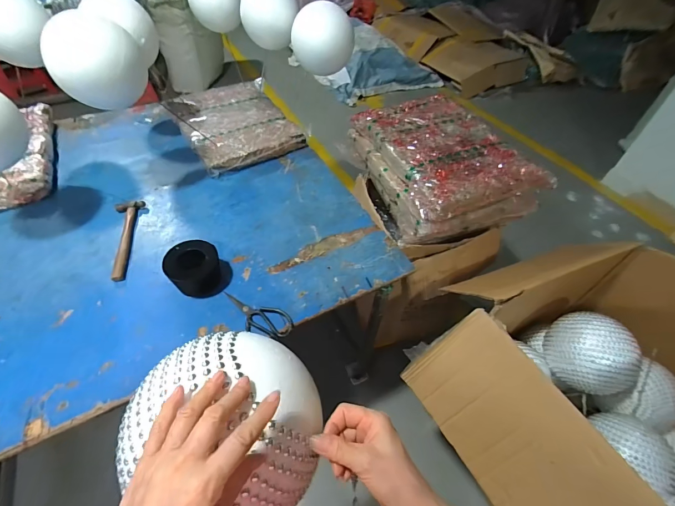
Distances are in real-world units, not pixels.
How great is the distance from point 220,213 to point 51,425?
594 millimetres

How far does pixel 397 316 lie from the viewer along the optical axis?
4.116 feet

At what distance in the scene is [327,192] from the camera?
41.50 inches

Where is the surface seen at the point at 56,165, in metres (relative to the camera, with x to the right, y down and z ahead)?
(-0.931, -0.291, 1.105)

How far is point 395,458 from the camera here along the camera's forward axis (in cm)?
29.7

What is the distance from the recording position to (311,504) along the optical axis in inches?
42.47

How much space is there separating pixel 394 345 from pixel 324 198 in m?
0.679

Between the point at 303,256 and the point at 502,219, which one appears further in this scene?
the point at 502,219

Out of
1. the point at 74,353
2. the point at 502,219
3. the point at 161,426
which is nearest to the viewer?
the point at 161,426

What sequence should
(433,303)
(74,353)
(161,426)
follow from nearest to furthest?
(161,426) < (74,353) < (433,303)

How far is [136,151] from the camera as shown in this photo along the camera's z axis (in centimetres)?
122.3

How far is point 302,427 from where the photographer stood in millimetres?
313

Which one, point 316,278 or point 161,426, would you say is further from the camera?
point 316,278

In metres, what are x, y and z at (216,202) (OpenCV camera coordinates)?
(-0.368, -0.153, 1.014)

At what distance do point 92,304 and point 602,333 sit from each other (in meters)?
1.216

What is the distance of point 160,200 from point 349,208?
0.579m

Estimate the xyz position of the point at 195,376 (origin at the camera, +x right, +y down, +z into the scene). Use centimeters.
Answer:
(-12.7, 11.0, 29.8)

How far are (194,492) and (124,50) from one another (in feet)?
3.116

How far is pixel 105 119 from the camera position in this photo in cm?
134.3

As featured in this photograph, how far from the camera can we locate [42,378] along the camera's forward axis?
65.1 cm

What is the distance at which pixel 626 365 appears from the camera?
0.806 meters

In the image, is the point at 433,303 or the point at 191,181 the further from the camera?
the point at 433,303

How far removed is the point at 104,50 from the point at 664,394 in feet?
5.403
